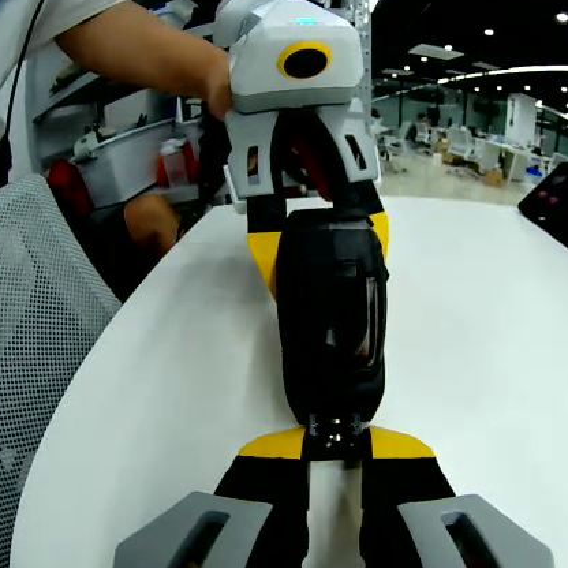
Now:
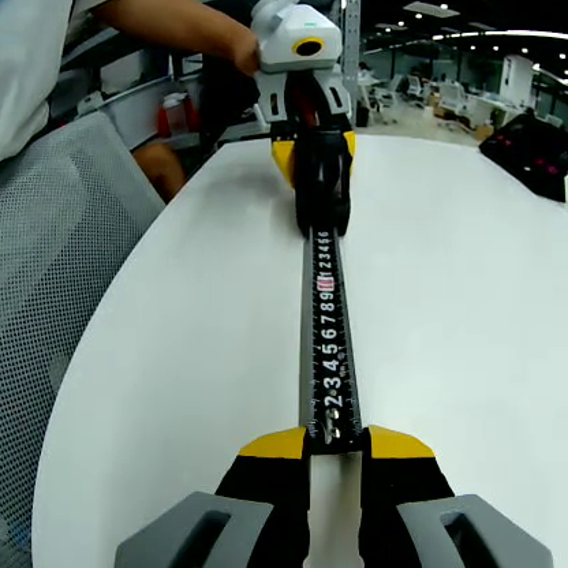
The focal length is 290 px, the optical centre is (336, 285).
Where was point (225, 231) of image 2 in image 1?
[182, 383]
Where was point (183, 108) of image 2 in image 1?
[182, 156]
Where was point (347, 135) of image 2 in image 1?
[376, 220]
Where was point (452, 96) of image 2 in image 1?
[461, 141]
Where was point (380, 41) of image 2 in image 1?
[387, 87]
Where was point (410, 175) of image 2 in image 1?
[454, 264]
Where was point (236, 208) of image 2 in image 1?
[204, 331]
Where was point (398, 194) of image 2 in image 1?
[445, 305]
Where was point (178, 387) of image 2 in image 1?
out of view
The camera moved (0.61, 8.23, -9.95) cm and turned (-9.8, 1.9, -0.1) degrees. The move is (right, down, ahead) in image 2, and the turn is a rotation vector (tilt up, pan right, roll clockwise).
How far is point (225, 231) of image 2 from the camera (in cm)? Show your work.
Match in image 1: (182, 383)
Lens distortion: too large to triangulate
Estimated depth ≈ 25.1 cm
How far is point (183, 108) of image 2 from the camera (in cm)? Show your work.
Match in image 1: (182, 156)
Lens distortion: too large to triangulate
Estimated depth ≈ 86.3 cm
